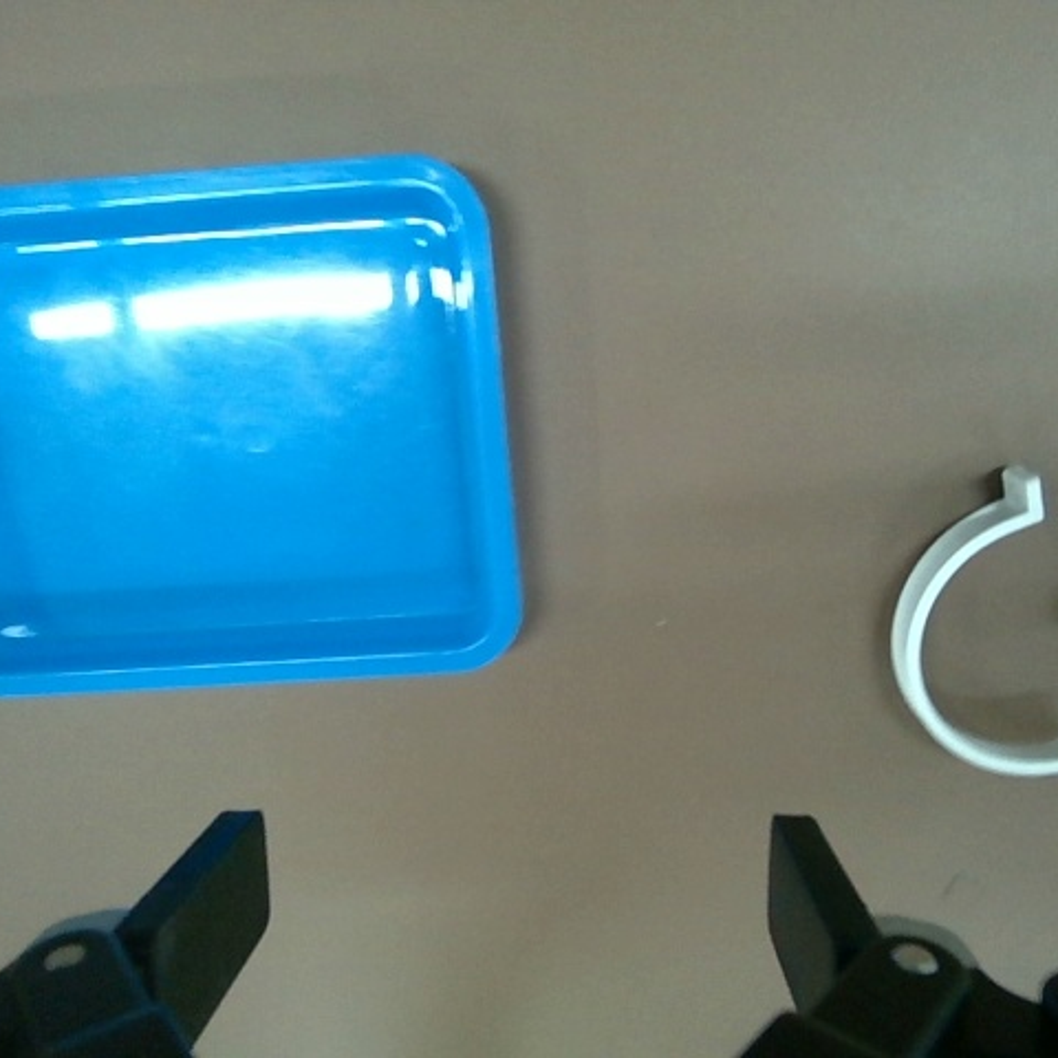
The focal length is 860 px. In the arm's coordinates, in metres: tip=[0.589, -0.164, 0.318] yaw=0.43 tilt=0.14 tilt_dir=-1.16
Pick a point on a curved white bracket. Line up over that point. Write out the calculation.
Curved white bracket: at (1017, 508)
Spot straight below the gripper: (553, 519)
Error right in the image ≈ 0.250 m
Error up in the image ≈ 0.005 m
Image right, in the arm's axes = (cos(yaw), sin(yaw)) = (cos(0.43), sin(0.43)) = (0.909, 0.417)
Image up, in the arm's axes = (-sin(yaw), cos(yaw)) = (-0.417, 0.909)
Move = error right * image right + error up * image up = 0.250 * (0.909, 0.417) + 0.005 * (-0.417, 0.909) = (0.225, 0.109) m
Goal = tip + move = (0.589, -0.164) + (0.225, 0.109) = (0.814, -0.055) m
Distance to move = sqrt(0.225^2 + 0.109^2) = 0.250 m
Already lined up (within 0.02 m)? 0.250 >= 0.02, so no
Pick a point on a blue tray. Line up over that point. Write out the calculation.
Blue tray: at (184, 413)
Spot straight below the gripper: (553, 519)
Error right in the image ≈ -0.198 m
Error up in the image ≈ 0.065 m
Image right, in the arm's axes = (cos(yaw), sin(yaw)) = (cos(0.43), sin(0.43)) = (0.909, 0.417)
Image up, in the arm's axes = (-sin(yaw), cos(yaw)) = (-0.417, 0.909)
Move = error right * image right + error up * image up = -0.198 * (0.909, 0.417) + 0.065 * (-0.417, 0.909) = (-0.207, -0.023) m
Goal = tip + move = (0.589, -0.164) + (-0.207, -0.023) = (0.382, -0.187) m
Distance to move = sqrt((-0.207)^2 + (-0.023)^2) = 0.208 m
Already lined up (within 0.02 m)? 0.208 >= 0.02, so no
